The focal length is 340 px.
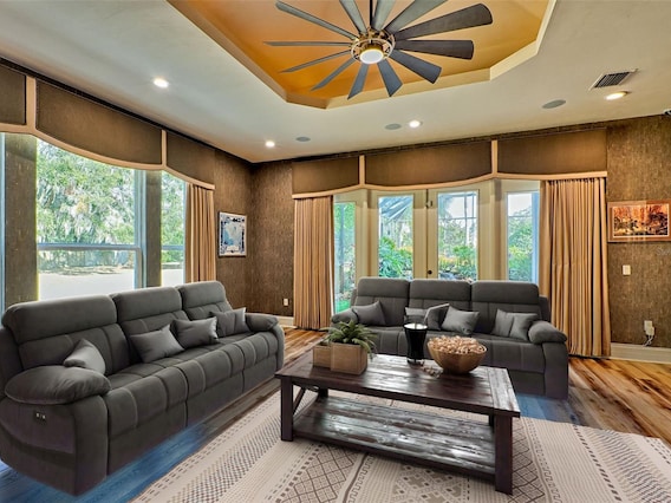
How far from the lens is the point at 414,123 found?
14.0ft

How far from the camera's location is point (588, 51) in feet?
8.94

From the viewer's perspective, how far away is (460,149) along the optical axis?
485cm

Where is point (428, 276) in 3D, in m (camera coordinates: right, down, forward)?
(1.36, 0.37, 5.13)

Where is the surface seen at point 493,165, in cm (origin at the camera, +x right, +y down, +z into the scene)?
(209, -114, 469)

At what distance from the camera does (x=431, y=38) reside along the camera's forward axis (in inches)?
124

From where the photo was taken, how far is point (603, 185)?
432 centimetres

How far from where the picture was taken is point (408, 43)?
7.57ft

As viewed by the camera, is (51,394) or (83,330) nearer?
(51,394)

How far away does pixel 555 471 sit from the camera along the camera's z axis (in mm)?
2063

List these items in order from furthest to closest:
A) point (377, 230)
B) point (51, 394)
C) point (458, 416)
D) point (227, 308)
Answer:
point (377, 230)
point (227, 308)
point (458, 416)
point (51, 394)

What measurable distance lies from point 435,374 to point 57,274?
11.6 feet

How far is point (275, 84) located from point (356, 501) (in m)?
3.40

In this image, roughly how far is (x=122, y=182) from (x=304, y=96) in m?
2.32

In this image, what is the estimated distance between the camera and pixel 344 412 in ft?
8.25

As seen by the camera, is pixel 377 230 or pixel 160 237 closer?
pixel 160 237

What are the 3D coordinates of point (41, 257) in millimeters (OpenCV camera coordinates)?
(-2732, 60, 3083)

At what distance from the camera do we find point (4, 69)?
2.65 m

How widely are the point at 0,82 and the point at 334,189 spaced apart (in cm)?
388

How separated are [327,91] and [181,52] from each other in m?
1.73

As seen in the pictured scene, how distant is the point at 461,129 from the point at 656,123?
2119 millimetres

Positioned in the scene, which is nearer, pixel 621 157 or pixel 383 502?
pixel 383 502

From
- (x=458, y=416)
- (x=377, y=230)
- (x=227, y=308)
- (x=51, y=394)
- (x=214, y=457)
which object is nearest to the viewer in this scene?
(x=51, y=394)
